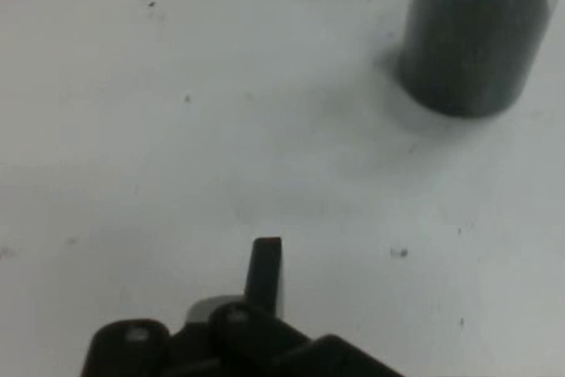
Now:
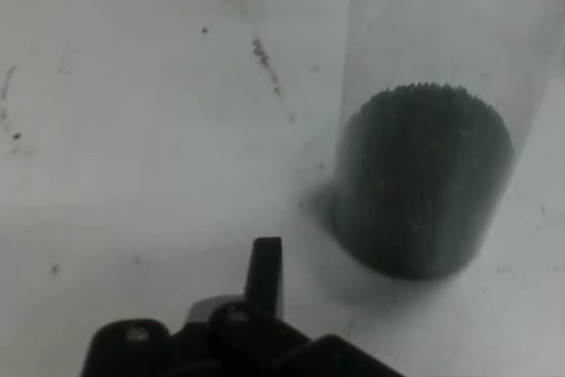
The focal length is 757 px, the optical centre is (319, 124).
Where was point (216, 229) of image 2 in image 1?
[308, 77]
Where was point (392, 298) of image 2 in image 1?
[446, 130]
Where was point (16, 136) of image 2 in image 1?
[151, 4]
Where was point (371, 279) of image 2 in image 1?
[430, 117]
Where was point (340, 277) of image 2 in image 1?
[406, 114]
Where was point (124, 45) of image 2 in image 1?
out of view
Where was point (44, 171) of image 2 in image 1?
[174, 30]
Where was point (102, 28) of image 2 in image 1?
out of view
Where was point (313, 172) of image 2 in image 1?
[385, 39]
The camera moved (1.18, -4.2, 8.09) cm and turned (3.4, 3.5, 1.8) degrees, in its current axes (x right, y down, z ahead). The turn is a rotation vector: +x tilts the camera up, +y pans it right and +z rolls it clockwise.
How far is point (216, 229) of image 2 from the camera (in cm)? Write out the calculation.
In image 1: (308, 77)
Lens distortion: small
Without the rotation = (308, 77) rotated by (-3.4, -3.5, -1.8) degrees = (261, 123)
Parallax in y = 123 − 229 = -106 px
Pixels from centre = 123 − 124 = -1 px
Depth = (focal length × move down − pixels from centre × move ahead) ÷ parallax = (757 × (-4.2) − (-1) × 8.09) ÷ (-106) = (-3179.4 − (-8.09)) ÷ (-106) = -3171.31 ÷ (-106) = 29.9 cm
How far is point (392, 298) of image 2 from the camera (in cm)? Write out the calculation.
In image 1: (446, 130)
Lens distortion: small
Without the rotation = (446, 130) rotated by (-3.4, -3.5, -1.8) degrees = (400, 172)
Parallax in y = 172 − 298 = -126 px
Pixels from centre = 172 − 124 = 48 px
Depth = (focal length × move down − pixels from centre × move ahead) ÷ parallax = (757 × (-4.2) − 48 × 8.09) ÷ (-126) = (-3179.4 − 388.32) ÷ (-126) = -3567.72 ÷ (-126) = 28.3 cm
